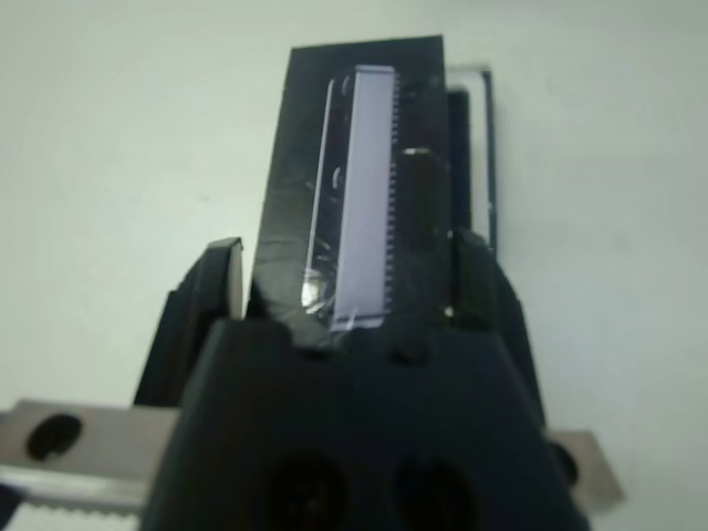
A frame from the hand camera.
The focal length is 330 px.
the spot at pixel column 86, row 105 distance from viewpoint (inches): 10.1
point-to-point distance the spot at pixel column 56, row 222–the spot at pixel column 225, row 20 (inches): 7.7
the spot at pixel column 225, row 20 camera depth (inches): 10.0
